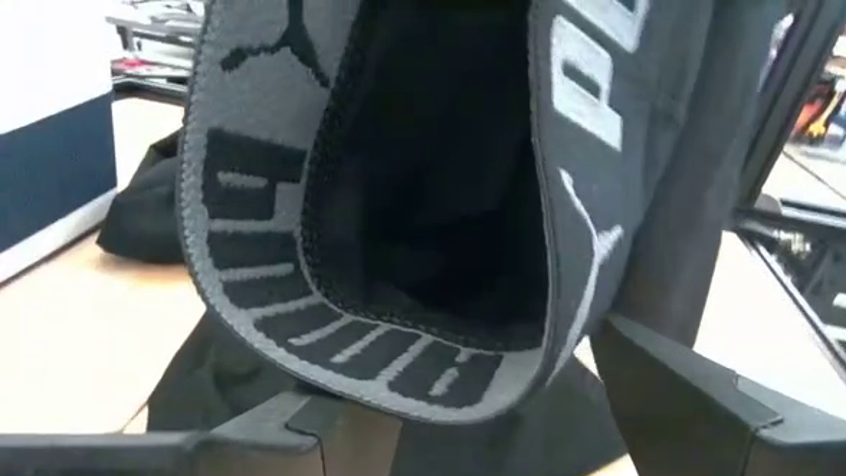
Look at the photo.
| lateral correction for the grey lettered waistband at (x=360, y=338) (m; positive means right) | -0.030 |
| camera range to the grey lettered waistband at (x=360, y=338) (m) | 0.089 |
